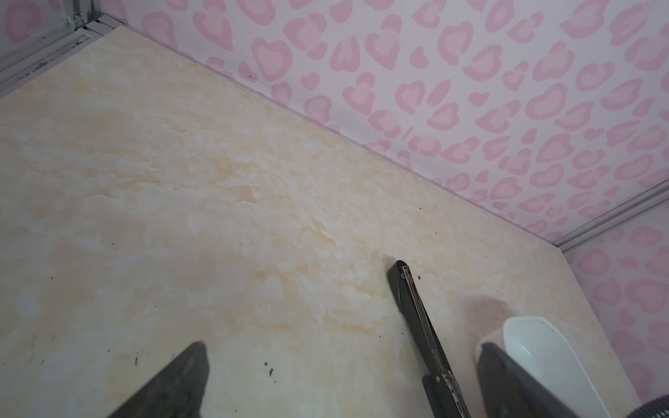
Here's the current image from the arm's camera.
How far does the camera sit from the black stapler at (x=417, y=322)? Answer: About 14.8 inches.
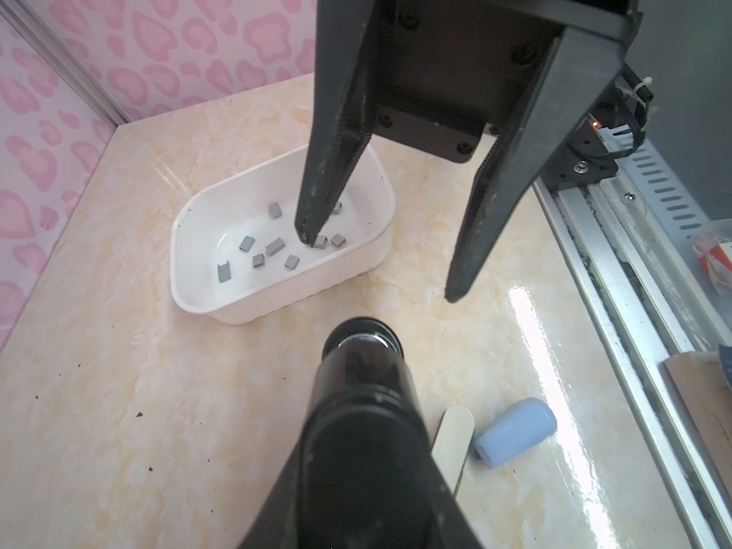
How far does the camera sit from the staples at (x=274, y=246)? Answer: About 15.0 inches.
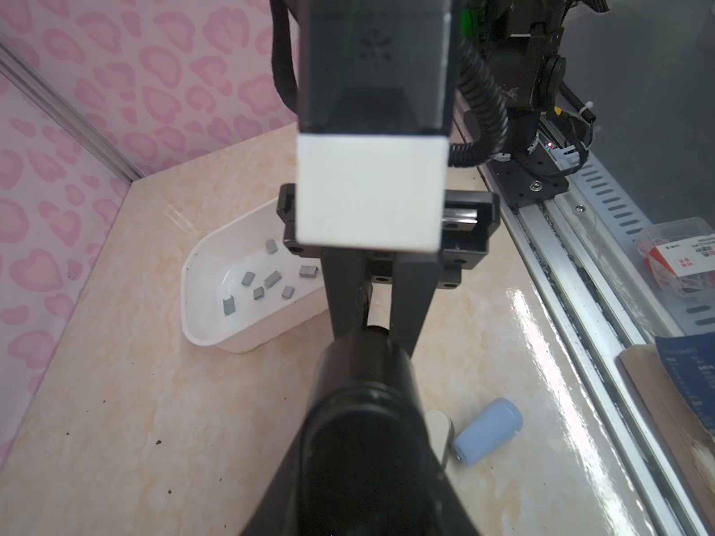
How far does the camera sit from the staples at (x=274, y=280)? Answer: About 16.5 inches.
